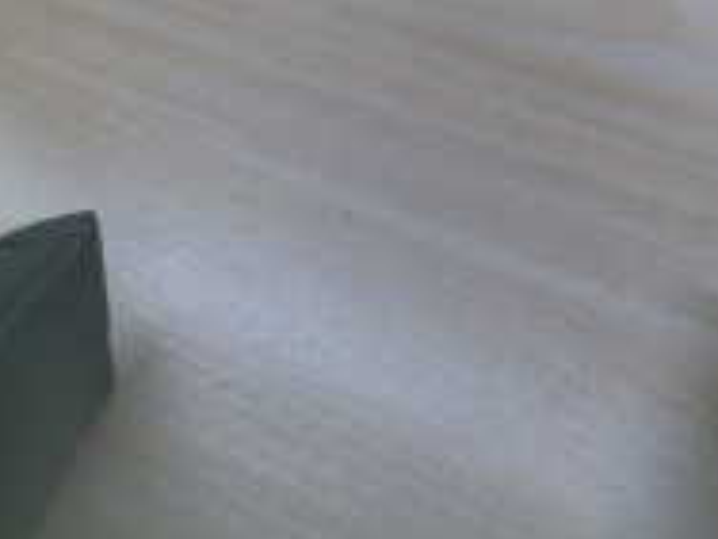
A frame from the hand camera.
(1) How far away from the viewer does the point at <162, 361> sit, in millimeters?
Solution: Looks like 105 mm.
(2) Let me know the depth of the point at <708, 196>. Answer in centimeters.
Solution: 11.4 cm from the camera.
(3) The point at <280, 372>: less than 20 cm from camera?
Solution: Yes.
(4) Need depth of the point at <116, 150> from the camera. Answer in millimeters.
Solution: About 118 mm from the camera.
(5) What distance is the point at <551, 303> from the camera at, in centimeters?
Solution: Roughly 10.7 cm from the viewpoint.
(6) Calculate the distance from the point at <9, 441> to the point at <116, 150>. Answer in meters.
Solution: Best guess: 0.058 m.
